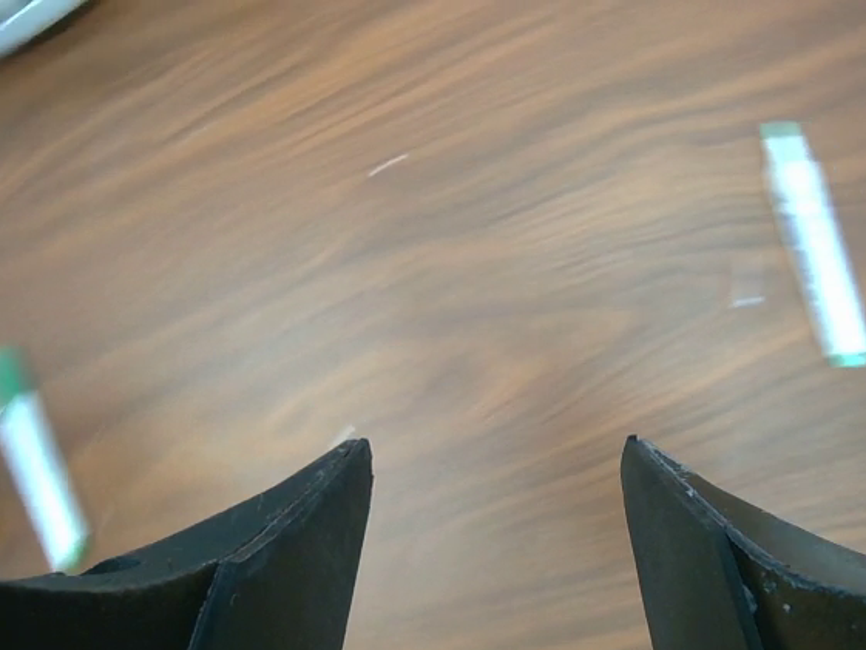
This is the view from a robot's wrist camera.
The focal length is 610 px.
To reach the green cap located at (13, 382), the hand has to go left.
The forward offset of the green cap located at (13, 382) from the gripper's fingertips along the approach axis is 5.2 inches.
